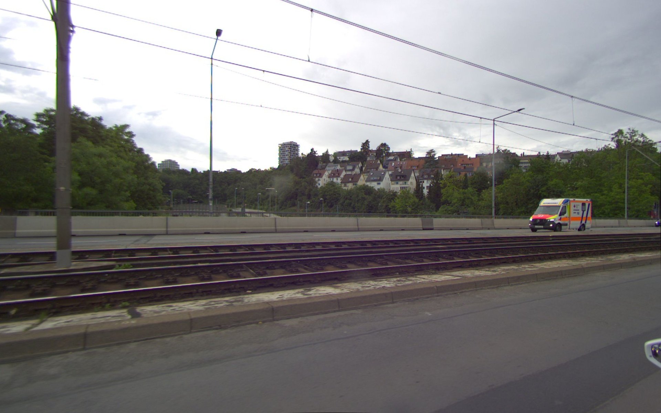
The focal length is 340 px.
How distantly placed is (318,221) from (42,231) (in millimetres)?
14108

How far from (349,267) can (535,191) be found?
71.6m

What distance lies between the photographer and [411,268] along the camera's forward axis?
333 inches

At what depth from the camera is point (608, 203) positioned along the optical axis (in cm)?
5589

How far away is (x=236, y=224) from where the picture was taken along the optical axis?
779 inches

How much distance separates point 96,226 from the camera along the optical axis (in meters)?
16.5

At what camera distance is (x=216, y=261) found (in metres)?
8.50

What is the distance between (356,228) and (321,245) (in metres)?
10.7

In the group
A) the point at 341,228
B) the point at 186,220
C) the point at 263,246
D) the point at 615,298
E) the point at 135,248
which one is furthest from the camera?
the point at 341,228

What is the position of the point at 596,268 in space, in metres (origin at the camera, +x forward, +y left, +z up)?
(8.83, -6.87, -1.50)

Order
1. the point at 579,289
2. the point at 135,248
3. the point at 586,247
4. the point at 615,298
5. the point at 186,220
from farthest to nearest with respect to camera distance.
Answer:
the point at 186,220 > the point at 586,247 > the point at 135,248 > the point at 579,289 > the point at 615,298

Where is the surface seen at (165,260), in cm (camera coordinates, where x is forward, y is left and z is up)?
(797, 394, -117)

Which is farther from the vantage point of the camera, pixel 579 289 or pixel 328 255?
pixel 328 255

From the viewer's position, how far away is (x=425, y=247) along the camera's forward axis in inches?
481

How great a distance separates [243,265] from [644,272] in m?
9.85

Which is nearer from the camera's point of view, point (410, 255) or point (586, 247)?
point (410, 255)

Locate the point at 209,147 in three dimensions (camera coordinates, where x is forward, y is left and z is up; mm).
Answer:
(21549, 7863, 3732)

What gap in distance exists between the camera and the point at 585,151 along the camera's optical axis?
232ft

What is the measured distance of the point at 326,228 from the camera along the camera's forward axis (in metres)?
22.6

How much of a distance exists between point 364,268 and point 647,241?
18505mm

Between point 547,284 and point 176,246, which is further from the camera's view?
point 176,246

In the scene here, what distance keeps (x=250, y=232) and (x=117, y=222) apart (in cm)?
644

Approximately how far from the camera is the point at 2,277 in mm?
5775
